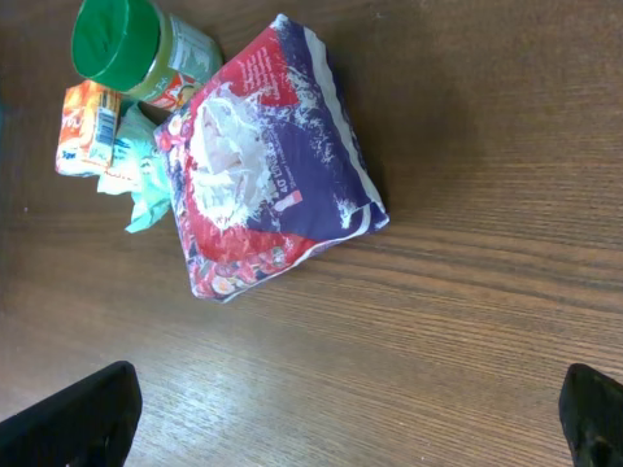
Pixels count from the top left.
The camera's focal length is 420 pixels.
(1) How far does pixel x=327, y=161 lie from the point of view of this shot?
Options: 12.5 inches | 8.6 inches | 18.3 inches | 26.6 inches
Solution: 8.6 inches
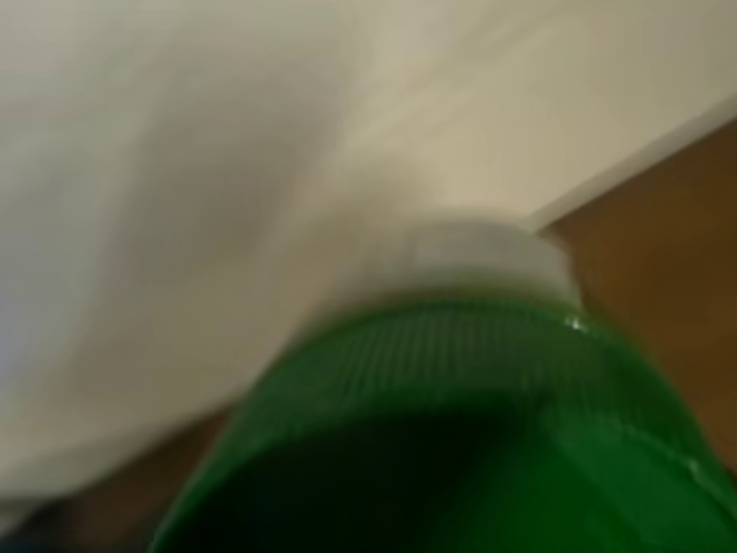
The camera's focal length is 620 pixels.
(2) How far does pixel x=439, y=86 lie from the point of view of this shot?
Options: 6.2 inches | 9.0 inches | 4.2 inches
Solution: 9.0 inches
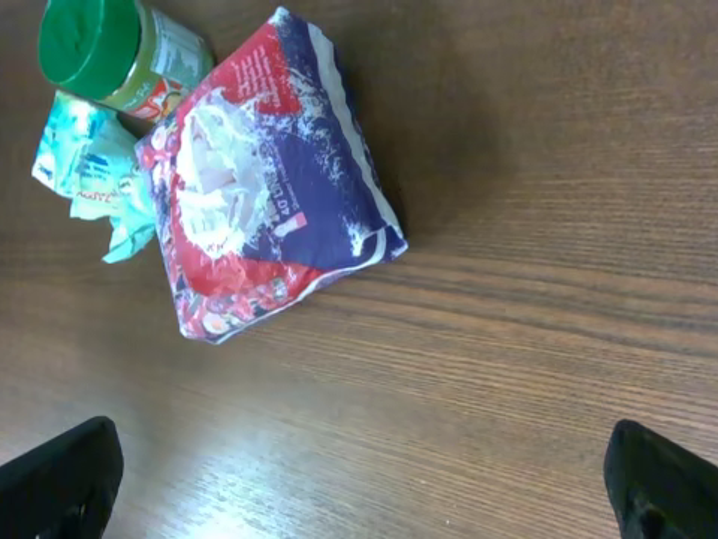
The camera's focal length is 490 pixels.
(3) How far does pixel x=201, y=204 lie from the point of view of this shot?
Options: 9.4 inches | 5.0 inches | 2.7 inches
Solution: 9.4 inches
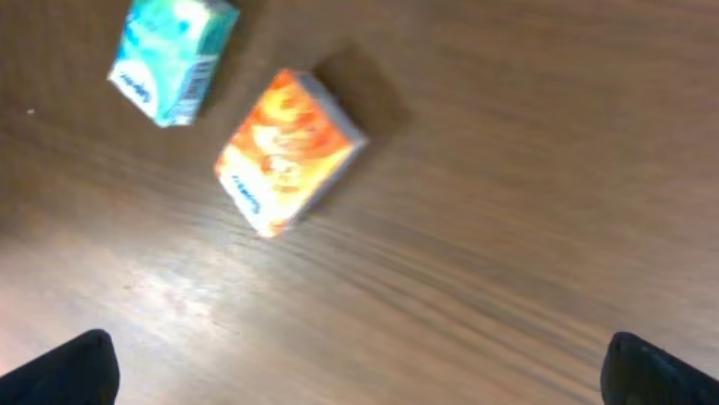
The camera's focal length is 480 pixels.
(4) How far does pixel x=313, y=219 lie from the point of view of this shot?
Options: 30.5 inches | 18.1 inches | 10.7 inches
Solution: 10.7 inches
